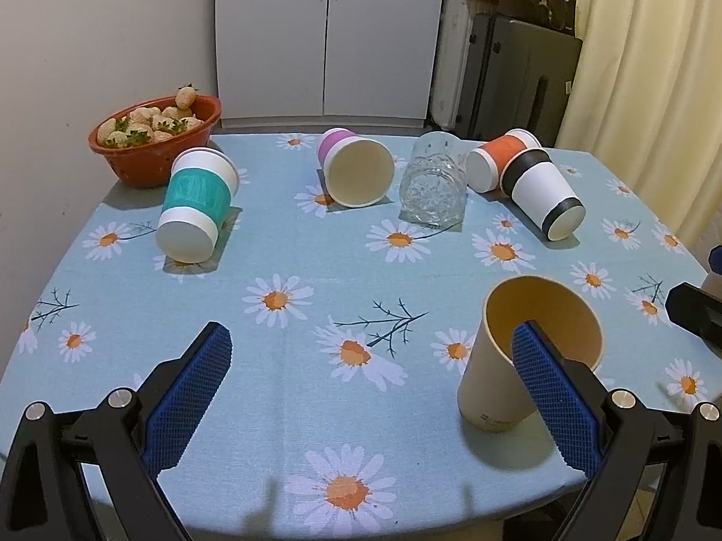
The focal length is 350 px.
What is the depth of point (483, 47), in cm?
115.2
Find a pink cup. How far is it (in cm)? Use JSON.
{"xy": [355, 174], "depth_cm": 35.9}
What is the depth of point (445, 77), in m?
1.494
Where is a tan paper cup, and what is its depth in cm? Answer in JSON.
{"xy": [492, 375], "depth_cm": 15.7}
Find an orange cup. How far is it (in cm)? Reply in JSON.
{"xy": [497, 157], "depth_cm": 39.6}
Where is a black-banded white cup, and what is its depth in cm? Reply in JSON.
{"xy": [543, 200], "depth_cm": 34.8}
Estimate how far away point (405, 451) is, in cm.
18.1
